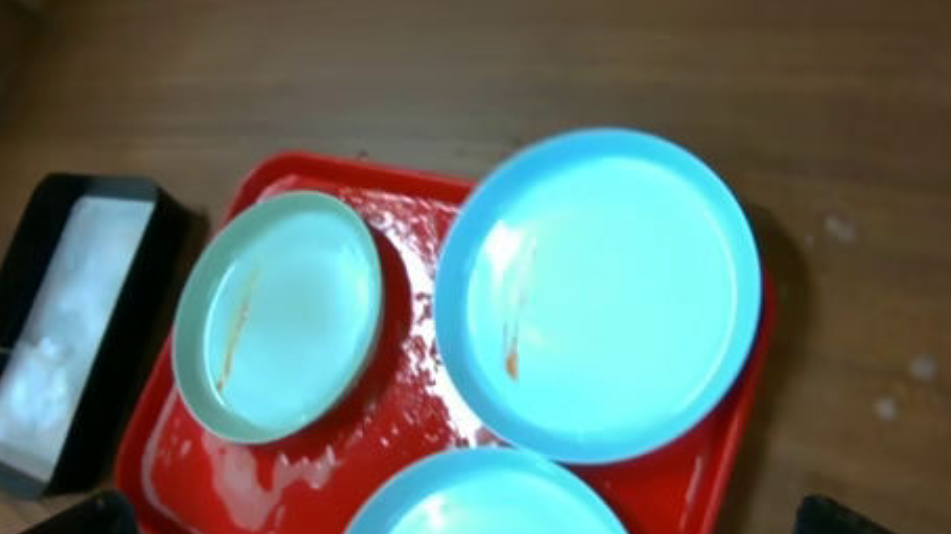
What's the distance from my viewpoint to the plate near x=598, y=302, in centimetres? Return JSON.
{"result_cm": 39.0}

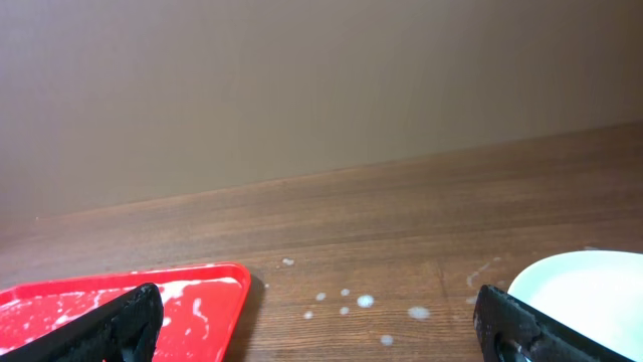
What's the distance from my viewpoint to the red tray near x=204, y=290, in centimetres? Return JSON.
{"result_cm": 39.8}

